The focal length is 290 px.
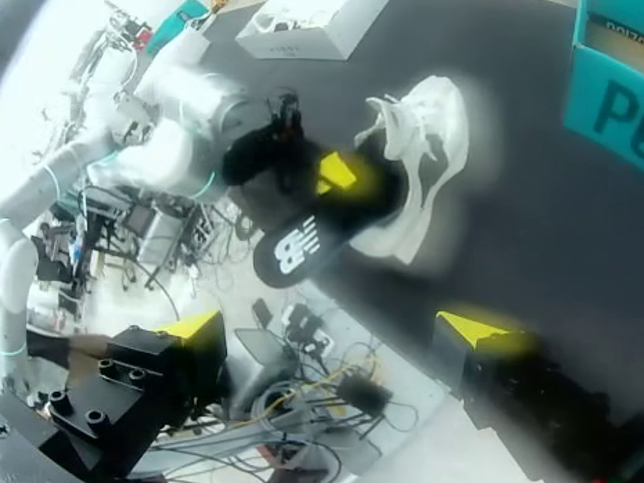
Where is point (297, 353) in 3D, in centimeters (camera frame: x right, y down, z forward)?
(-10.7, 47.8, 117.7)

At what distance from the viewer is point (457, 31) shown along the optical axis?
0.405m

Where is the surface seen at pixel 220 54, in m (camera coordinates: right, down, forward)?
(-0.410, -0.723, 0.931)

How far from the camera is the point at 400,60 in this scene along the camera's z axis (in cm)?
46.1

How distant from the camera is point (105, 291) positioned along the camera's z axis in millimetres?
3092

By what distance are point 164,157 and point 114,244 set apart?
3.572 metres

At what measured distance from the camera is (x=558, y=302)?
10.39 inches

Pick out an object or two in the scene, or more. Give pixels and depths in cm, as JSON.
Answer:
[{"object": "shoe", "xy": [434, 146], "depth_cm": 34.0}]

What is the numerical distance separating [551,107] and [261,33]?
0.662 m

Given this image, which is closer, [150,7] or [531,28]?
[531,28]

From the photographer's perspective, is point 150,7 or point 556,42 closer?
point 556,42

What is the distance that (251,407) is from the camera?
3.562 feet

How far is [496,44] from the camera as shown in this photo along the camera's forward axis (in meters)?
0.357

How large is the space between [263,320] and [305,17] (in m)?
1.342

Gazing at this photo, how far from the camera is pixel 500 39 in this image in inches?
13.91

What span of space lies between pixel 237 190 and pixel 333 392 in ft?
2.830

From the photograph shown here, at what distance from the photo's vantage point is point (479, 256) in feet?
1.097

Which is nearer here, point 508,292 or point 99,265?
point 508,292
